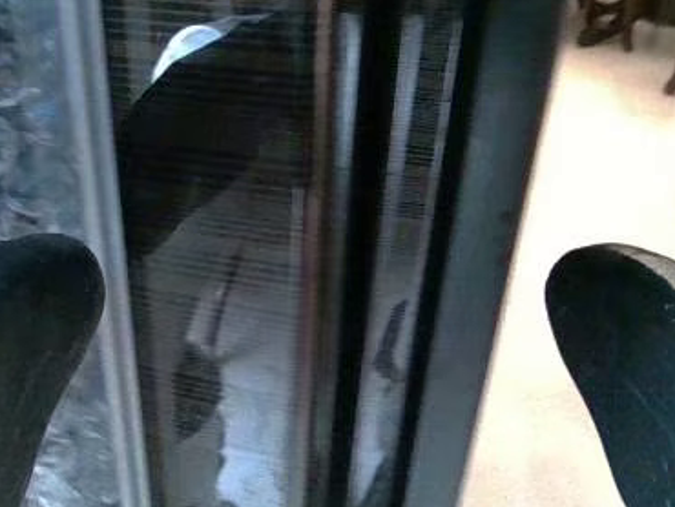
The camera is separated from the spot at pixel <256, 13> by 9.9 centimeters.
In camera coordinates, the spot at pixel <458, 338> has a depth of 13.3 centimeters.
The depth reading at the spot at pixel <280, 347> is 13.8 centimeters.
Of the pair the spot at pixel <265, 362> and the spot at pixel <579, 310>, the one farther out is the spot at pixel <265, 362>.
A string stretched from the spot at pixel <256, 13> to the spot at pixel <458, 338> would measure 6.7 centimeters.
